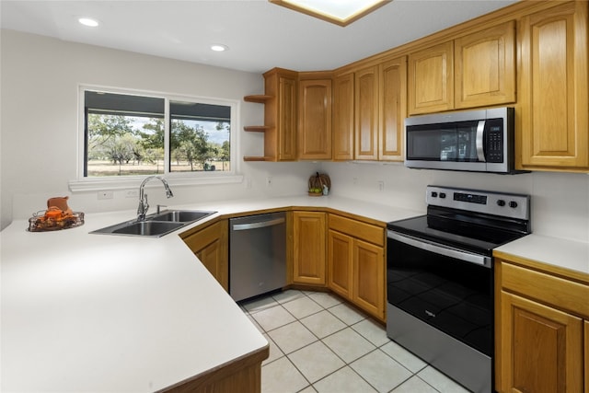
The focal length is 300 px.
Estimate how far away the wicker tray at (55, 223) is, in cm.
202.5
